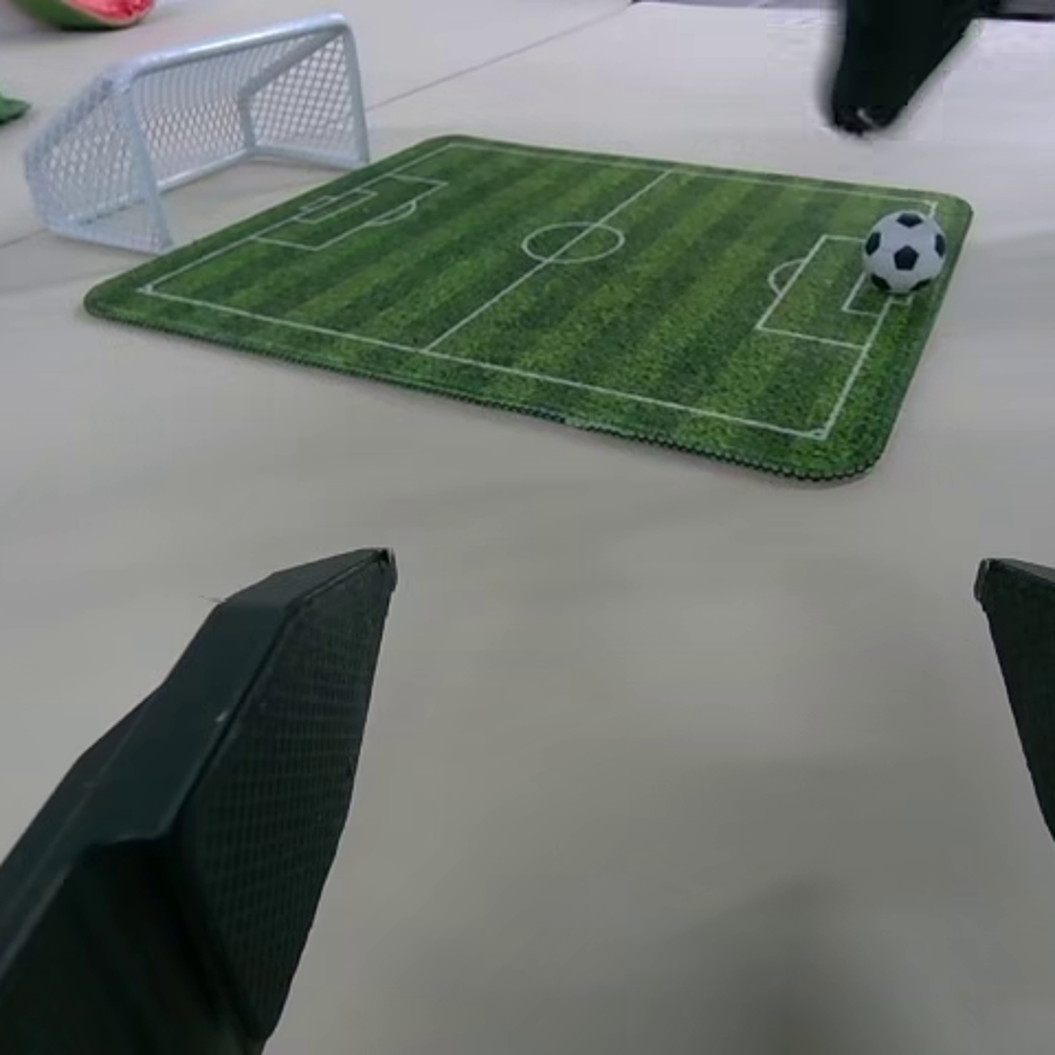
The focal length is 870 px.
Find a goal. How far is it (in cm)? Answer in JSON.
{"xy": [130, 137], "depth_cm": 25.7}
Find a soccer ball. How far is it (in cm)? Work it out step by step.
Pixel: (906, 247)
Edges: (864, 252), (946, 252)
Span in pixels = 946 - 864 = 82 px
Physical span ~ 2.2 cm
Distance from the camera = focal length * physical span / span in pixels = 870 * 2.2 / 82 = 23.3 cm
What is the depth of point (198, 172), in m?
0.345
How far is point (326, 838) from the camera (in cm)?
7.9
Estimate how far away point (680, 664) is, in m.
0.136
